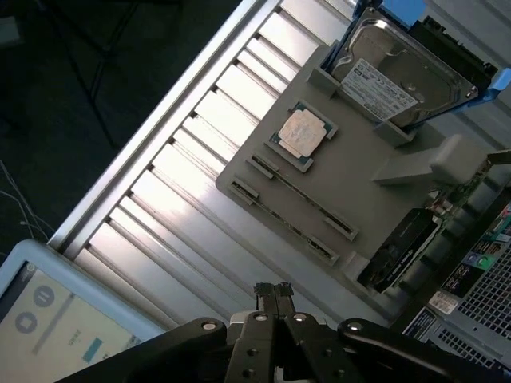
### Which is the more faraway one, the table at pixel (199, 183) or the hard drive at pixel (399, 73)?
The table.

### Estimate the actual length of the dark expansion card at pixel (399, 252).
9.6 cm.

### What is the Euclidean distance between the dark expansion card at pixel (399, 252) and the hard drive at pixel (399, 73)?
16.1 cm.

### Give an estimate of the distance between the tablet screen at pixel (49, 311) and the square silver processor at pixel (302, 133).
34.1 cm.

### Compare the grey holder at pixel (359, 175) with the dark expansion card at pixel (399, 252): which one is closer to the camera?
The dark expansion card.

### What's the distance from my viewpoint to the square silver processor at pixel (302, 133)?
34.8 cm.

